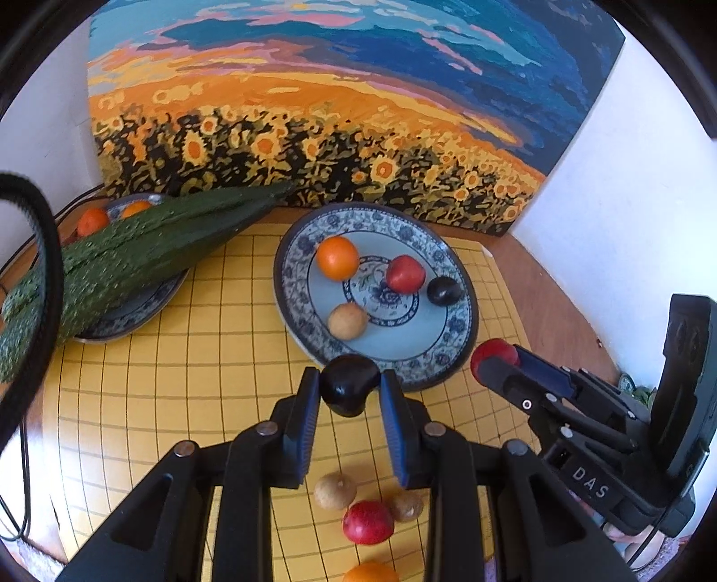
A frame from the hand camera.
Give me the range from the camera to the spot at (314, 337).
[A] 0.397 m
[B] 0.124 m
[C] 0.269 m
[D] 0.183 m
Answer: [D]
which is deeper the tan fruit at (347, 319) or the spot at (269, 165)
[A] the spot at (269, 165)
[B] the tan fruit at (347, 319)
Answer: [A]
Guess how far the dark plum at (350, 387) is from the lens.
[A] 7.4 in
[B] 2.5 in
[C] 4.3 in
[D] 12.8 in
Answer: [C]
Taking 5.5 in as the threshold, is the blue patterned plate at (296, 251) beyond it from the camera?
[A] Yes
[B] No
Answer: [A]
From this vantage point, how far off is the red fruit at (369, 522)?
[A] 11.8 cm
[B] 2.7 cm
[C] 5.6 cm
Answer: [A]
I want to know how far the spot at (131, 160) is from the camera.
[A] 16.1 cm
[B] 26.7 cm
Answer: [A]
